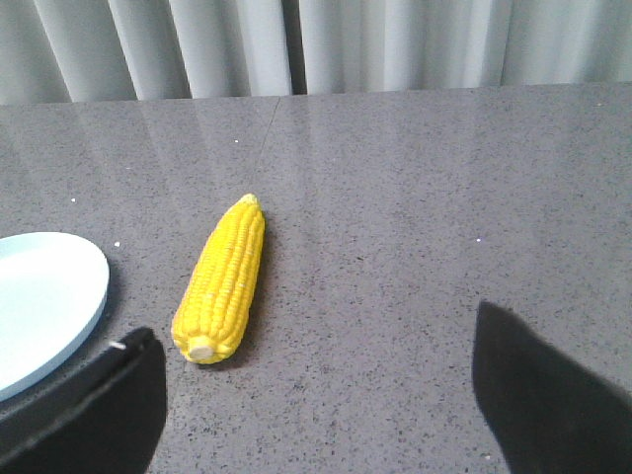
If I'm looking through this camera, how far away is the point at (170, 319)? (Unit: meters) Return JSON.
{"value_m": 0.387}

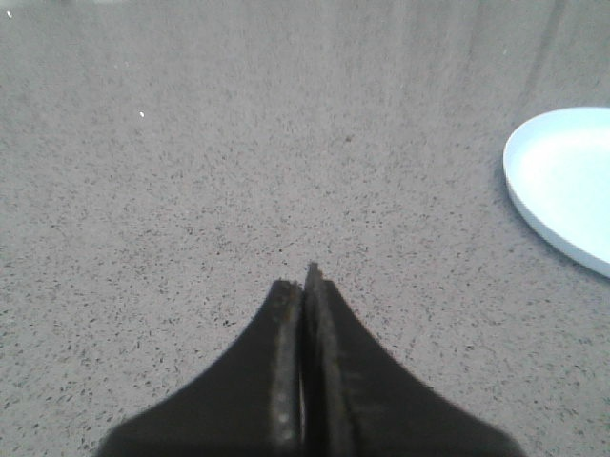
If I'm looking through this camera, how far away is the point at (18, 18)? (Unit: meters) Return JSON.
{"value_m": 0.599}

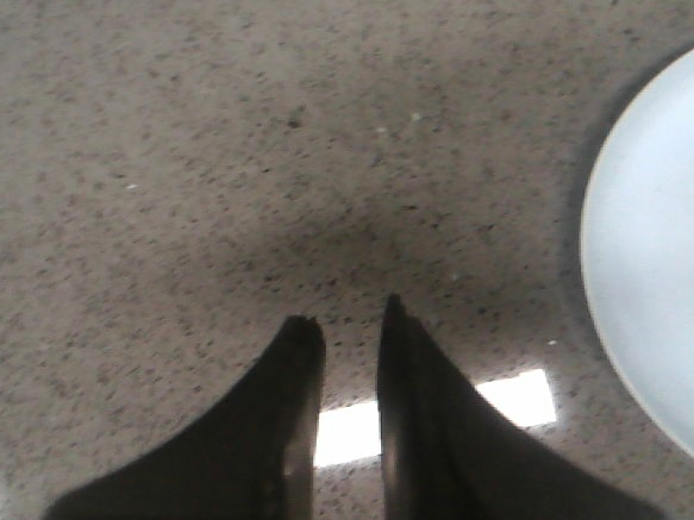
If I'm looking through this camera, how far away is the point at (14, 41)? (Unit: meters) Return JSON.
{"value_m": 0.266}

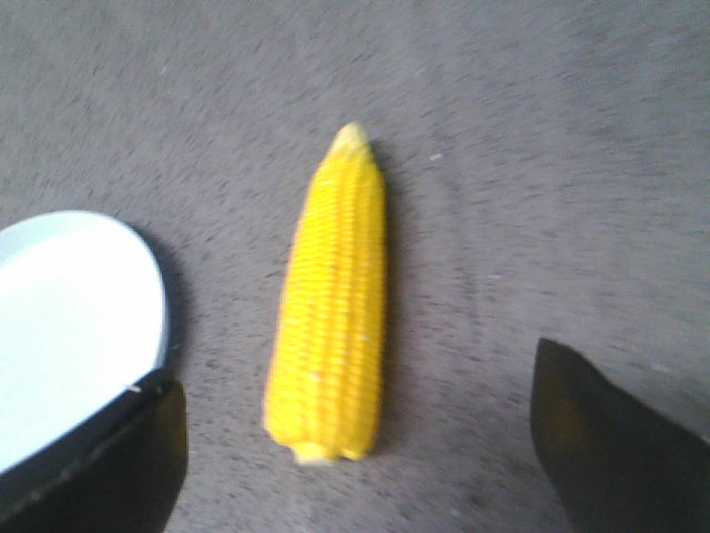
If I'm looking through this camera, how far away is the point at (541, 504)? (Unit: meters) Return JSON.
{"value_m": 0.230}

